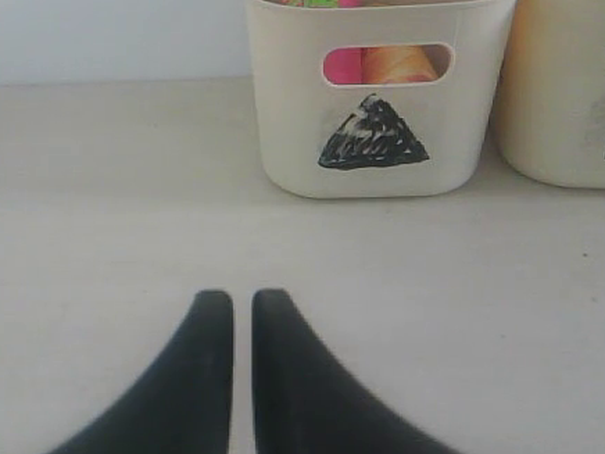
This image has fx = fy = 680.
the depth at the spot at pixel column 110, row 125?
60.2 cm
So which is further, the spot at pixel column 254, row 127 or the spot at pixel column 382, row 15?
the spot at pixel column 254, row 127
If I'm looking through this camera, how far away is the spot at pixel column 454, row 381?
36.5 cm
